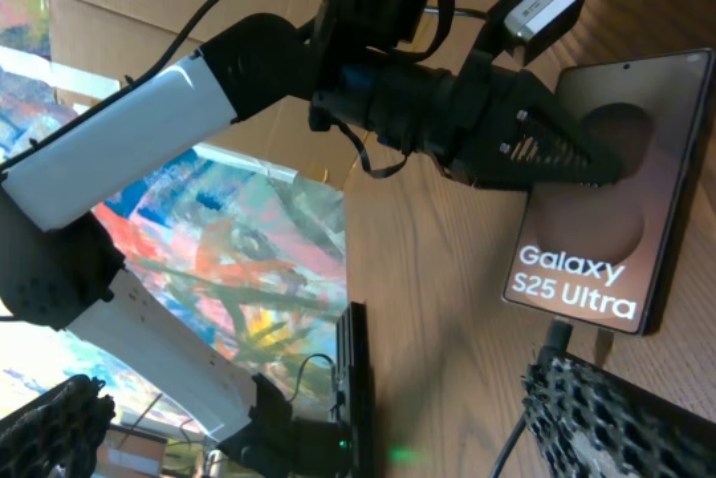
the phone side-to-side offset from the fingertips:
Right 0.173 meters
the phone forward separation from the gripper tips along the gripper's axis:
0.160 meters
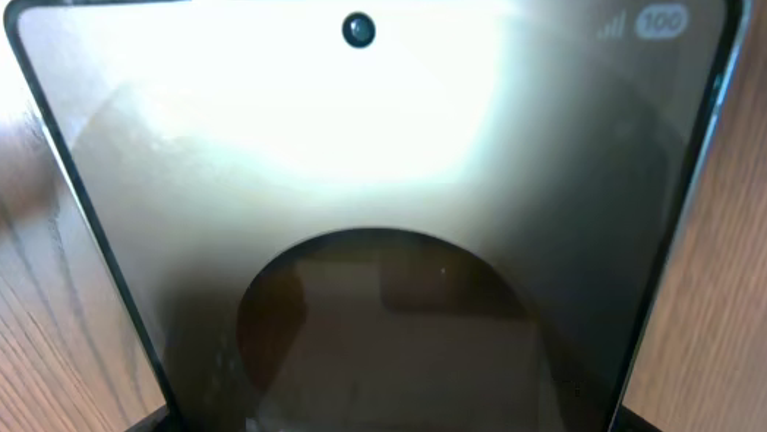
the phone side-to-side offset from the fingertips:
Left 0.002 meters
